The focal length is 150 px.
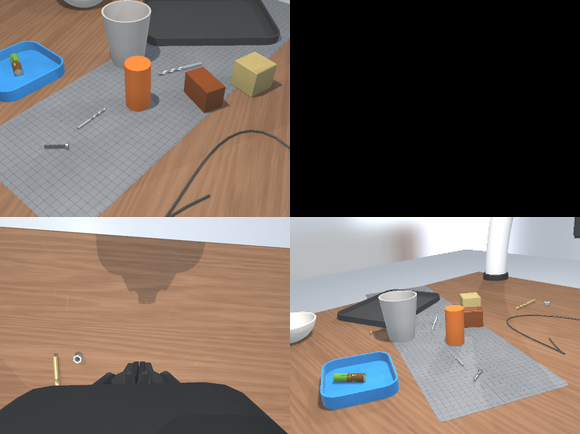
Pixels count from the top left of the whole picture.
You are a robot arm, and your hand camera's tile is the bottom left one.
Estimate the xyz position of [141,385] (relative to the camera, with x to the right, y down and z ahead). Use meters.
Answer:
(-0.001, 0.025, 0.060)

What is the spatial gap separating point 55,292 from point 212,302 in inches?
9.85

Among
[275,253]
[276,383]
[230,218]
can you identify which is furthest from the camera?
[230,218]

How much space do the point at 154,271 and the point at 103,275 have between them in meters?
0.081

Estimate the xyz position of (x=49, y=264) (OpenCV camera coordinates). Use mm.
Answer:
(-148, -94, 226)

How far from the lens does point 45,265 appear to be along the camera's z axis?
22.6 cm

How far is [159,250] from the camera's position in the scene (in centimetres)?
22.3

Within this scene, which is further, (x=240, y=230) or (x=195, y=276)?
(x=240, y=230)

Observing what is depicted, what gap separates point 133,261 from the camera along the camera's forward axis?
225mm

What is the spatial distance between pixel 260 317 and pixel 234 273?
8.3 centimetres

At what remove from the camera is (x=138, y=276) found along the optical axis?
0.228 metres

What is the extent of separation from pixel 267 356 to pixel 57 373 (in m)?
0.351

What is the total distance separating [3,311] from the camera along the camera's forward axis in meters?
0.234

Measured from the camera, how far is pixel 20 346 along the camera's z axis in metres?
0.241

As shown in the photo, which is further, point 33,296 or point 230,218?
point 230,218

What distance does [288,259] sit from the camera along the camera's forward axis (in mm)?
225

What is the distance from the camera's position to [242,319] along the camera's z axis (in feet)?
0.774
